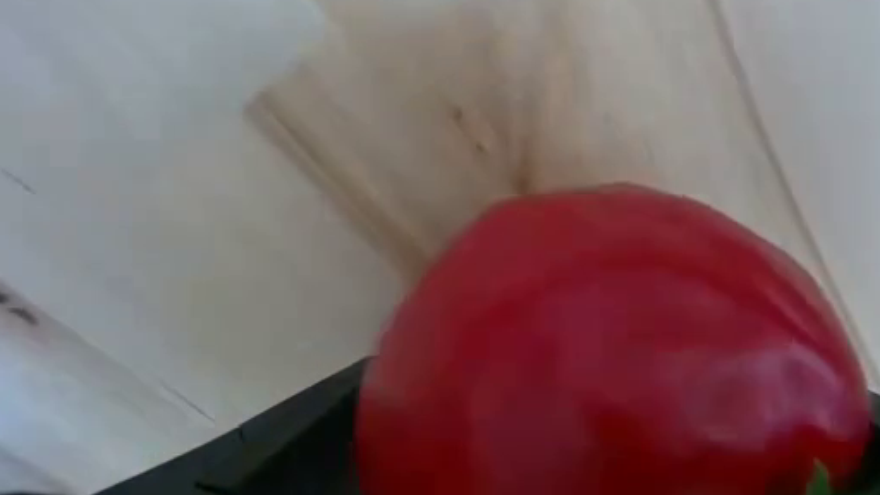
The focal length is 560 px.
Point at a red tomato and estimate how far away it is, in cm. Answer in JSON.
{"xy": [607, 392], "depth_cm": 6.5}
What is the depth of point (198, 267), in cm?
10.2
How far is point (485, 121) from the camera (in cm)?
10.5
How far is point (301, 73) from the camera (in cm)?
9.5
